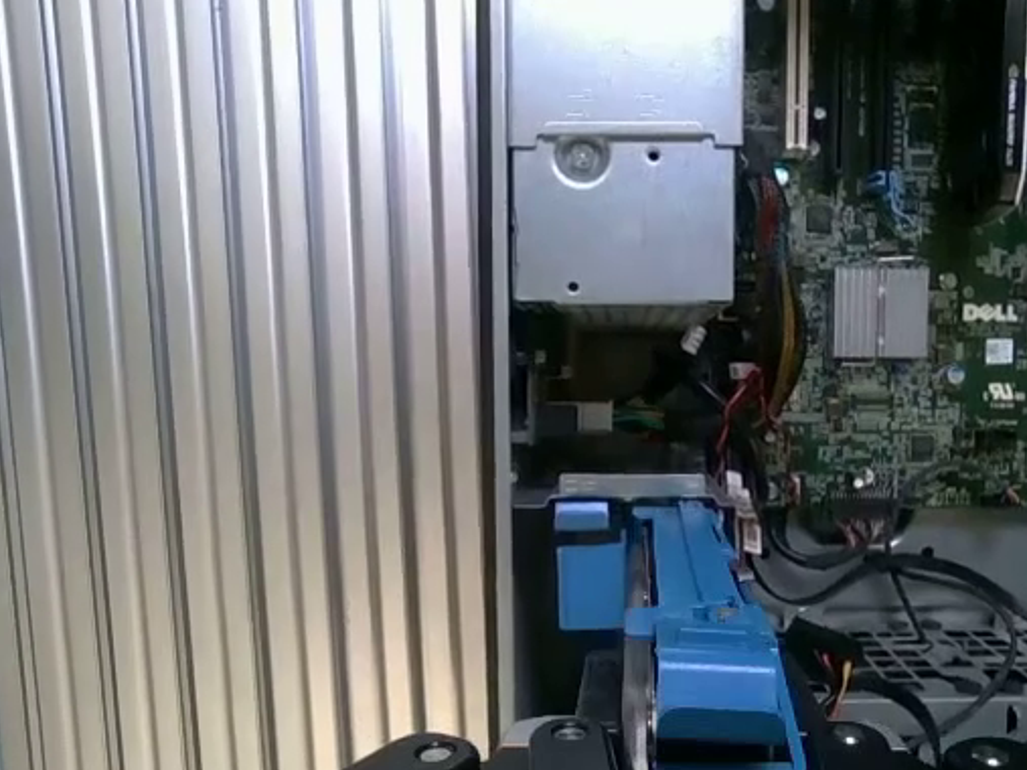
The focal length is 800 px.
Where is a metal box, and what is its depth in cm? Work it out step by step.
Location: (624, 51)
Edges: (509, 142), (740, 142)
Apparent size = 740 − 509 = 231 px
Physical size ≈ 6.5 cm
Distance = focal length × physical size / apparent size = 800 × 6.5 / 231 = 22.5 cm
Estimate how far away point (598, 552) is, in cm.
24.5
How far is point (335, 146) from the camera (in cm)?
38.9
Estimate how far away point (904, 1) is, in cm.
36.1
